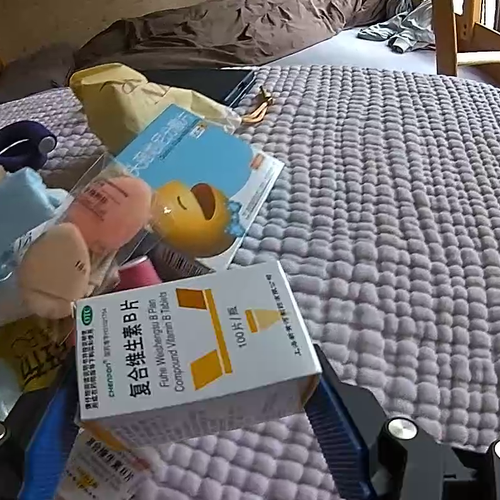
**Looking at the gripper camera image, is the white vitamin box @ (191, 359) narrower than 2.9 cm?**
no

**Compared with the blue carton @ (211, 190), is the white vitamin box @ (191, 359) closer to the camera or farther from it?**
closer

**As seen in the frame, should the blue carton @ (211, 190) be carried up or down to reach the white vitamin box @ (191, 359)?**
down

